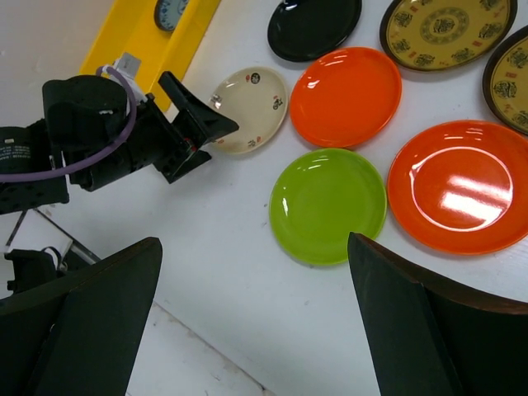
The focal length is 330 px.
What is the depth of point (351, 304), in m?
0.376
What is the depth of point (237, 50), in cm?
56.7
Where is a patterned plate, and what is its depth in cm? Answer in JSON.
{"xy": [505, 82], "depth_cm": 36.1}
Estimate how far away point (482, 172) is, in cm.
34.7
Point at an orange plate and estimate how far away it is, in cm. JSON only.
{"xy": [459, 186], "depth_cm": 35.4}
